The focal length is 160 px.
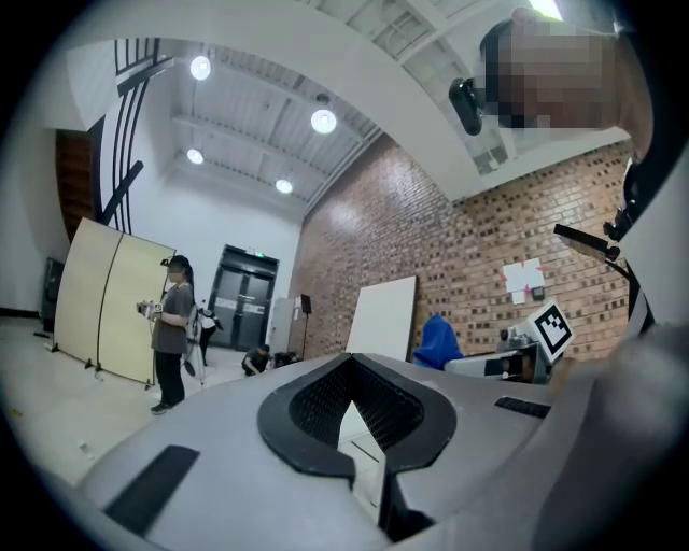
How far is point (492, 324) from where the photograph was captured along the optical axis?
100.2 centimetres

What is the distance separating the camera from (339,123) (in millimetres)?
3162

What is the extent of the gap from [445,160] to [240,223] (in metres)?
5.87

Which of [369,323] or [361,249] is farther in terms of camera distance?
[361,249]

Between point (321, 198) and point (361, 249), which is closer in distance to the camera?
point (361, 249)

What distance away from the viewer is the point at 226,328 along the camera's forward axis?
4.13 meters

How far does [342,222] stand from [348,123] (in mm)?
2775

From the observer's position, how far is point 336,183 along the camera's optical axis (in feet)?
14.81

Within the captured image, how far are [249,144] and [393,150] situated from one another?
13.806ft

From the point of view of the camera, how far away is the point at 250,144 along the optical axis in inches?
143.50

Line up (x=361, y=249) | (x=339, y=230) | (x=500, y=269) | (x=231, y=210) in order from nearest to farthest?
(x=500, y=269) < (x=361, y=249) < (x=339, y=230) < (x=231, y=210)

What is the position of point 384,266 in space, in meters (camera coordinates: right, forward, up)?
(0.483, 2.129, 0.096)

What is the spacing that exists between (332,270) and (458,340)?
2501 millimetres

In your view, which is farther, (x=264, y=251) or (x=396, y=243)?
(x=264, y=251)

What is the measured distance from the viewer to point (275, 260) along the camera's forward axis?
5391 millimetres

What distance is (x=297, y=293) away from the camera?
4.55m

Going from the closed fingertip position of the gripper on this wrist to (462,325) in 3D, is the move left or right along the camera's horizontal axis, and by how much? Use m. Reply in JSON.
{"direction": "right", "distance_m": 0.971}

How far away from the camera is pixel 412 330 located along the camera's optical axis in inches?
57.58

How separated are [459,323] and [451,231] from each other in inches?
35.64

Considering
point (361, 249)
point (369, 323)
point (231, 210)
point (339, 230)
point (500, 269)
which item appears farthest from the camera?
point (231, 210)

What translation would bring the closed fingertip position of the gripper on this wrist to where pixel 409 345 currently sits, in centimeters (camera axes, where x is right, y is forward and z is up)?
(56.0, 128.0, -62.3)

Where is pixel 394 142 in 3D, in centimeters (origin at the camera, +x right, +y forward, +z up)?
(93.3, 271.3, 266.9)

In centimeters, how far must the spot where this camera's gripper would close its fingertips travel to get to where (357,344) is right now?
195.3

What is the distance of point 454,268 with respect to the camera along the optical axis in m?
1.38

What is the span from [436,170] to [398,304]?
1370mm

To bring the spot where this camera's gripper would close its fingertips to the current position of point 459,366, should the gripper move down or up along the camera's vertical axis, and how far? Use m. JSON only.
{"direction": "down", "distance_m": 0.062}

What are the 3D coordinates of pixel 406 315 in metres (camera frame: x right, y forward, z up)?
(0.576, 1.543, -0.423)
